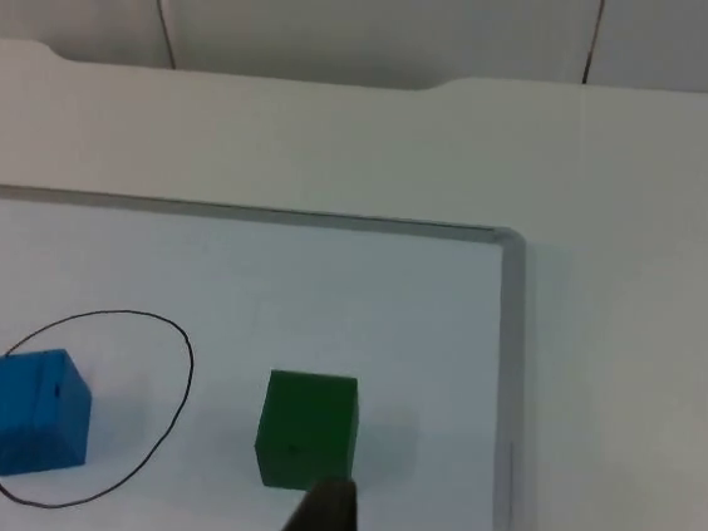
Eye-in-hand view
Quick one: is the green cube located at (306,428) under 0.03 m wide?
a) Yes
b) No
Answer: b
Which is nearer to us in this shot, the circle located at (185,364) or the green cube located at (306,428)?
a) the green cube
b) the circle
Answer: a
